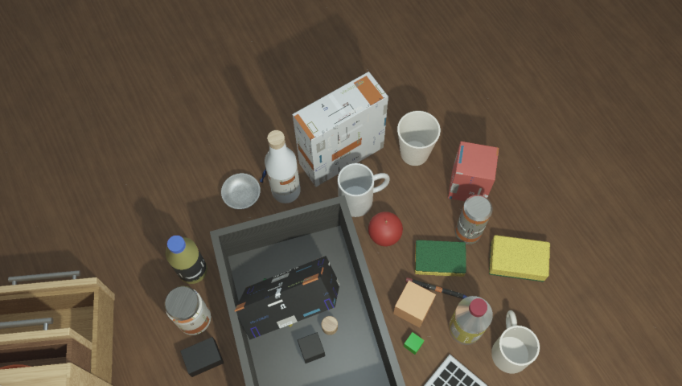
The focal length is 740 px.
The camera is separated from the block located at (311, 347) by 1.35 m.
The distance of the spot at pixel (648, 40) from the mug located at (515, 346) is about 0.78 m.
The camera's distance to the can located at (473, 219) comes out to 1.36 m.
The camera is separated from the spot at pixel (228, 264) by 1.43 m.
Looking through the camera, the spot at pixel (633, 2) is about 1.71 m away.
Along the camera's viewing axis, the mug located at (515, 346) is 1.39 m out.
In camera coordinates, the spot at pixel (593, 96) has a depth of 1.61 m.
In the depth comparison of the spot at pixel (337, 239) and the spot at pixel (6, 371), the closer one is the spot at pixel (6, 371).
